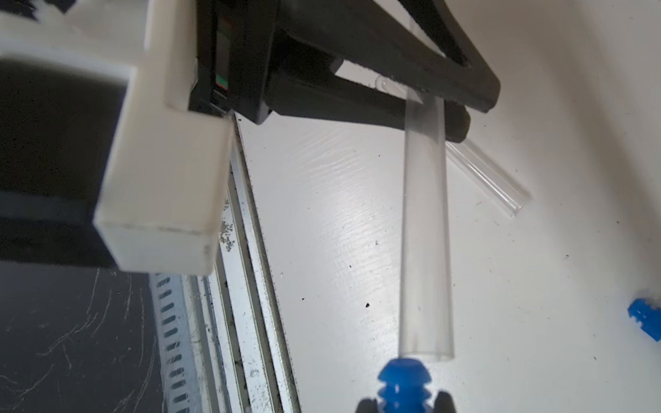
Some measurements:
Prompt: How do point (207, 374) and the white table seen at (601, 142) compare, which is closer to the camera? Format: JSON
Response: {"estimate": "white table seen at (601, 142)"}

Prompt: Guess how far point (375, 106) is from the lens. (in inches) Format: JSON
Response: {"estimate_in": 6.0}

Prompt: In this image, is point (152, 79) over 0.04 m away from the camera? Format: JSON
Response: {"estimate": true}

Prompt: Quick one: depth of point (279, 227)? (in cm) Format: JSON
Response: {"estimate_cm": 33.4}

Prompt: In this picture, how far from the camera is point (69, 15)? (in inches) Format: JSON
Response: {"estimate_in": 3.8}

